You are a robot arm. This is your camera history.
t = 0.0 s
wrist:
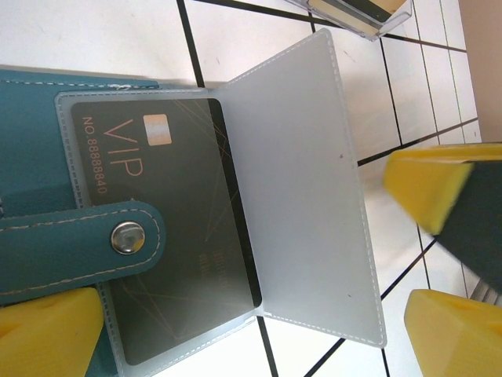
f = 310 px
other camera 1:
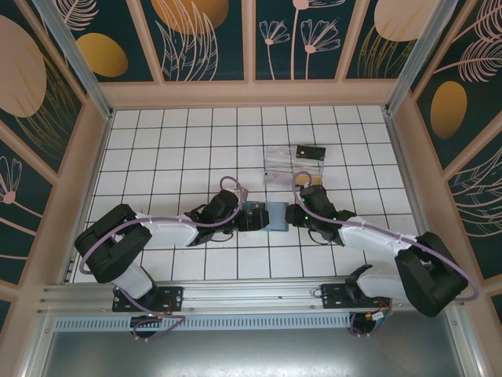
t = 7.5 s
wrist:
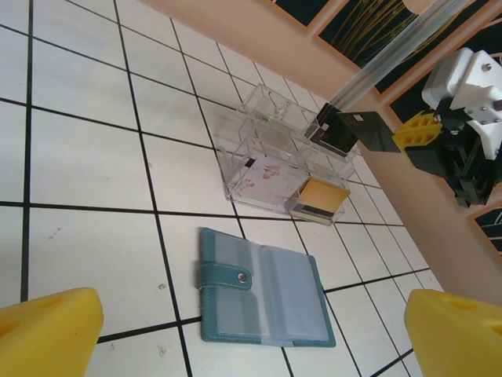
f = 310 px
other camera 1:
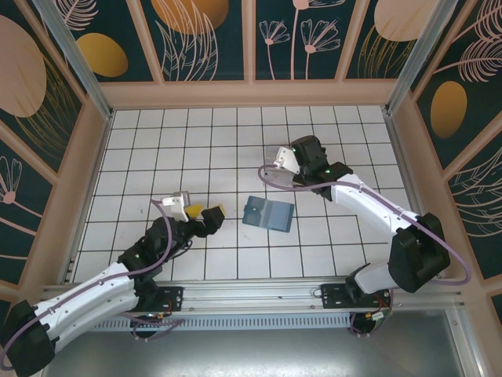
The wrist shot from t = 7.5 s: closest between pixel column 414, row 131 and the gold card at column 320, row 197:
pixel column 414, row 131
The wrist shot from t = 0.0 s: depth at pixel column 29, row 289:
0.078 m
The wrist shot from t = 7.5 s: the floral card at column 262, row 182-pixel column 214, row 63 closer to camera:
the floral card at column 262, row 182
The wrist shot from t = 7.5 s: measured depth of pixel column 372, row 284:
0.454 m
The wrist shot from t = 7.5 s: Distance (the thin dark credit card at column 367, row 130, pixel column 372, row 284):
0.228 m
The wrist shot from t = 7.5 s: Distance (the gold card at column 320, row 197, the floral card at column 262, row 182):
0.097 m
